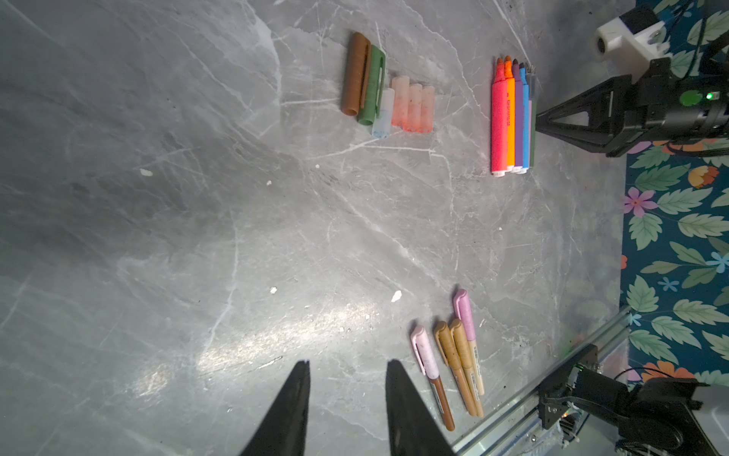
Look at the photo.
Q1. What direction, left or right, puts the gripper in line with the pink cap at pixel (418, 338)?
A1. Right

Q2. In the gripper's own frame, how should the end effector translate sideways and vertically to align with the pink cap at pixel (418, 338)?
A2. 7.2 cm right; 11.8 cm down

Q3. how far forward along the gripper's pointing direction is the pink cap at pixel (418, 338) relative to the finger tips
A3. About 12.3 cm

